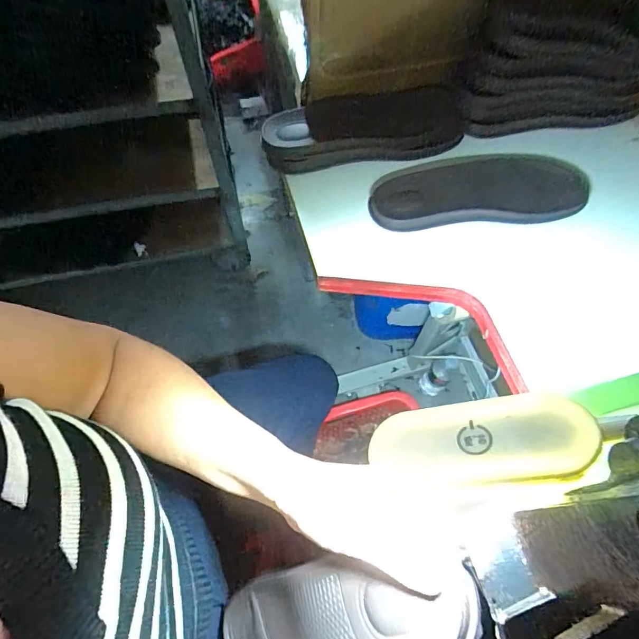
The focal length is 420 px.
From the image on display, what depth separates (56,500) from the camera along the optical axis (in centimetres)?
20.8

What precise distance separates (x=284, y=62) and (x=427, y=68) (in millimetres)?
1097

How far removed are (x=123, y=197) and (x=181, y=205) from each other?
128 mm

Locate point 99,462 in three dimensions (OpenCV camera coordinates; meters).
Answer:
(-0.127, 0.083, 0.241)

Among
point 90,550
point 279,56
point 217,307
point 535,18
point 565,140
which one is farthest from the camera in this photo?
point 279,56

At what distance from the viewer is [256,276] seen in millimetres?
1323

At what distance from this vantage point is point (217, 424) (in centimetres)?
34.0

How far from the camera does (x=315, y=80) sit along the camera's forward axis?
1.826ft

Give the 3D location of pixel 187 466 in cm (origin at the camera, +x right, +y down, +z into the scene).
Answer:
(-10.7, 11.9, 34.0)

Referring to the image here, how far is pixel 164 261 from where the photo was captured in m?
1.19

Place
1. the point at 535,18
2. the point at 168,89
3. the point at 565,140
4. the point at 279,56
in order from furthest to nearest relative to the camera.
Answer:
the point at 279,56 > the point at 168,89 > the point at 565,140 > the point at 535,18

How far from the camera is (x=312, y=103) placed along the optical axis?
1.890 feet

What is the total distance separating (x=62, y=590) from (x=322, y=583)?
0.17 metres

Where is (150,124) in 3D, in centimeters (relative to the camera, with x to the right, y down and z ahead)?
(-33.8, -39.1, 83.9)

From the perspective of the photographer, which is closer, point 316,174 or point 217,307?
point 316,174

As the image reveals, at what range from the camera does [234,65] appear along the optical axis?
1.52 meters

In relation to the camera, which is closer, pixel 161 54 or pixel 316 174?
pixel 316 174

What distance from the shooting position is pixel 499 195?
527 millimetres

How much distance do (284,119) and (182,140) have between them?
0.42m

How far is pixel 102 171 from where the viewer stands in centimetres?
91.4

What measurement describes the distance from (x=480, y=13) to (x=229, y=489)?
63.6 centimetres

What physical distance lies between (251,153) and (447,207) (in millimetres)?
1224

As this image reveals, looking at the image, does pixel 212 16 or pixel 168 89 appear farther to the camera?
pixel 212 16
